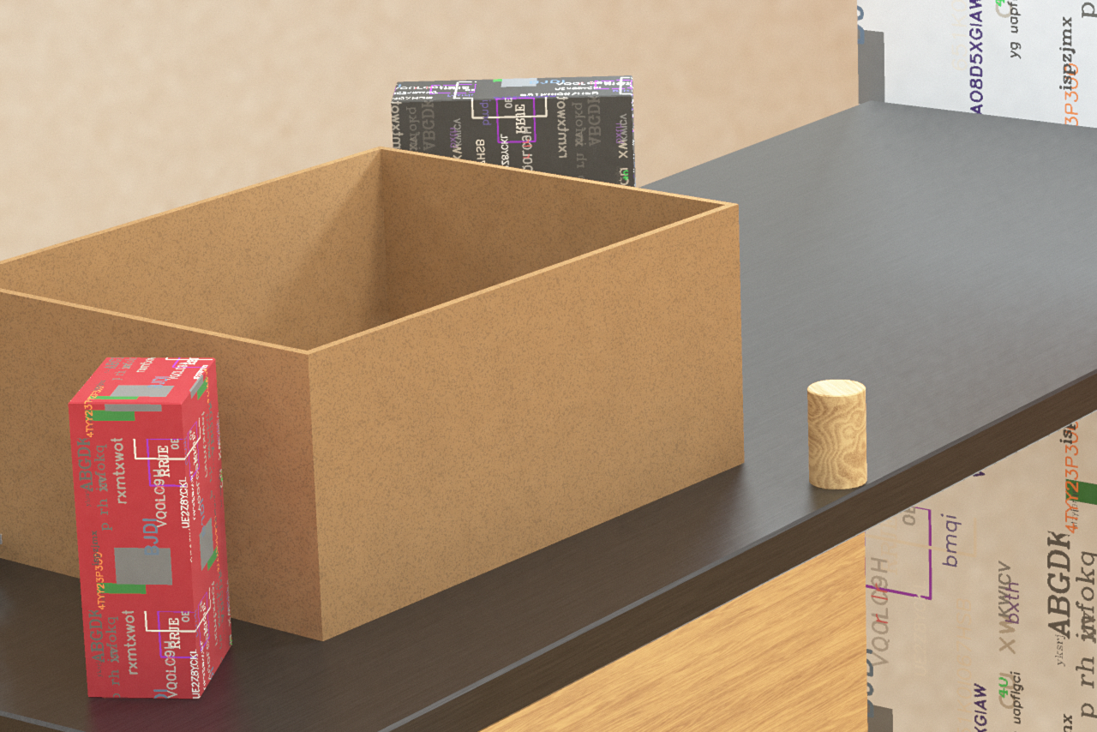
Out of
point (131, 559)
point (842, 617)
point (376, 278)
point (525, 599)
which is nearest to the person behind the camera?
point (131, 559)

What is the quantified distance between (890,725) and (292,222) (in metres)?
1.234

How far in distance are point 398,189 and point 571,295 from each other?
12.75 inches

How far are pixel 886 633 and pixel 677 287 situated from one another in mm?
1247

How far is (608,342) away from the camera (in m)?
2.616

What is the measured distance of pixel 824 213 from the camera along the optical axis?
10.995ft

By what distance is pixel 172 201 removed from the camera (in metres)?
6.446

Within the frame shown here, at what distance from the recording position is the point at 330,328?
112.76 inches

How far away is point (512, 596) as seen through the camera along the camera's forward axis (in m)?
2.515

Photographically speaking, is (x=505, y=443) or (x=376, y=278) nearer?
(x=505, y=443)

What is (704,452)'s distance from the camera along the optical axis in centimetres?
271.1

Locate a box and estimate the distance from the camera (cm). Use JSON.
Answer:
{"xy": [151, 527], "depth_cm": 234.2}

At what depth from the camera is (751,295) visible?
313.0 centimetres

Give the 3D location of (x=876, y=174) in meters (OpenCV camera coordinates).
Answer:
(0.264, -0.154, 3.468)

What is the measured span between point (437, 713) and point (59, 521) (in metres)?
0.334

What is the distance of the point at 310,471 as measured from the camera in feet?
7.957

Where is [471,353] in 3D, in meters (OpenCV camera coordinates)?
(-0.045, -0.007, 2.516)

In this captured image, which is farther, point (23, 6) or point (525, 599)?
point (23, 6)
